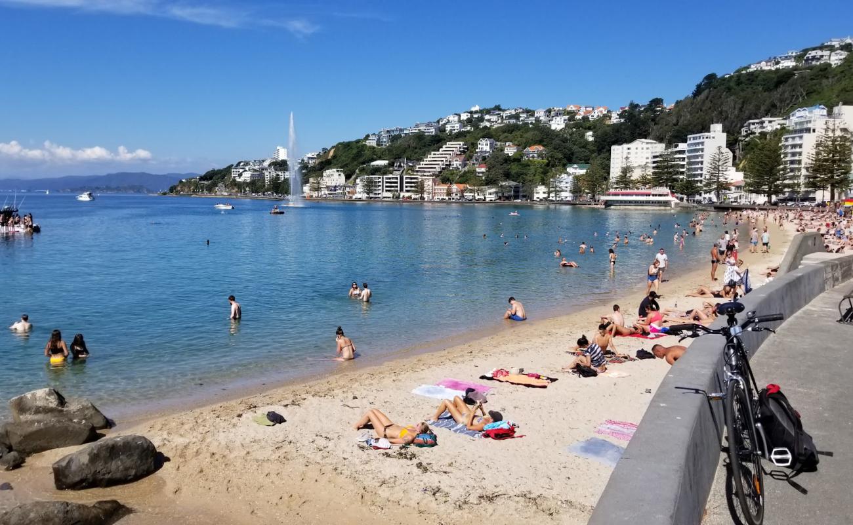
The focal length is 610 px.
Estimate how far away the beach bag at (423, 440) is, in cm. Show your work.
Edge pixels: (413, 442), (437, 439)
Real span ~ 35.1 cm
Apparent span = sqrt((437 - 413)**2 + (442 - 439)**2) = 24 px
Depth = focal length * real span / apparent span = 610 * 35.1 / 24 = 892.1 cm
